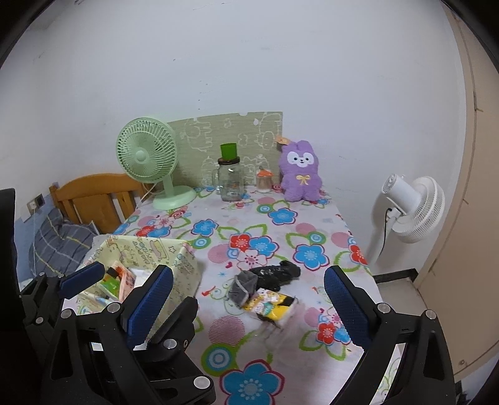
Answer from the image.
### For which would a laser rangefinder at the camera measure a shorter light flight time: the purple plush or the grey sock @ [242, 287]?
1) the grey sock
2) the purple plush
1

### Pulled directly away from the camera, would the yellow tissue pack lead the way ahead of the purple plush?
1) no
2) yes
1

